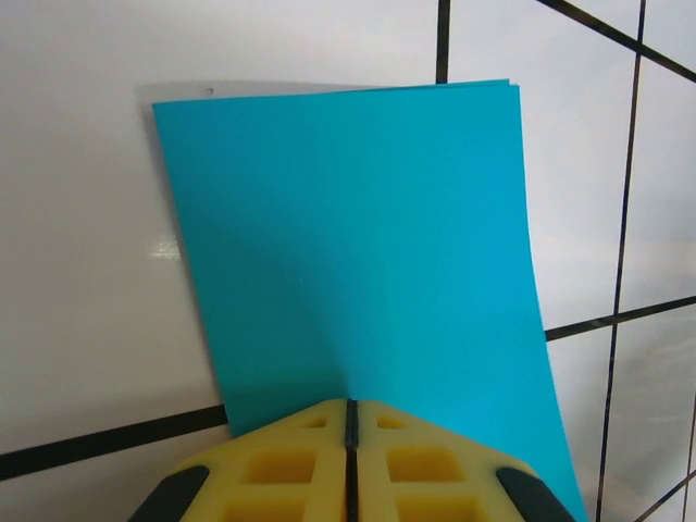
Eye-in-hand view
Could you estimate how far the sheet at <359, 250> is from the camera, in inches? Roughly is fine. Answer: 4 inches
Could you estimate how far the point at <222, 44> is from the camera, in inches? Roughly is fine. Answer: 3 inches
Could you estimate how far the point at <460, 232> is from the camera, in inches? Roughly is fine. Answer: 4 inches
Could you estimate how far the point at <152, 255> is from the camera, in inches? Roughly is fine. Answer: 3 inches
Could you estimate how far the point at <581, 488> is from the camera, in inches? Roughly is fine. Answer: 6 inches
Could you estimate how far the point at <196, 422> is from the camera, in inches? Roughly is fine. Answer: 3 inches
